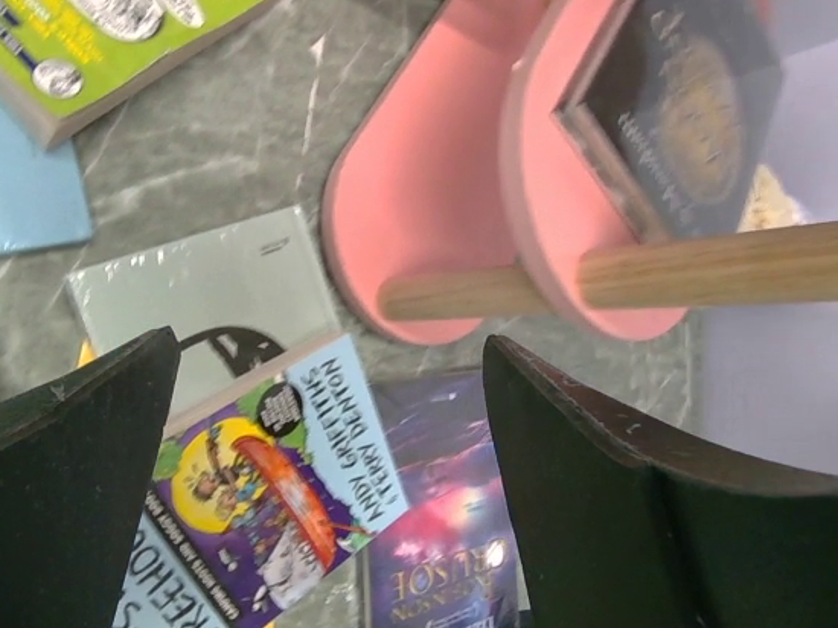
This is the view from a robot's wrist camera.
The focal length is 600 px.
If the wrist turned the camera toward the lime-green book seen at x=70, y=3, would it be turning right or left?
left
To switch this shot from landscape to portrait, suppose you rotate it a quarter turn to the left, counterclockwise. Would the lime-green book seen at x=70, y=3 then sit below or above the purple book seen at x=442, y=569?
below
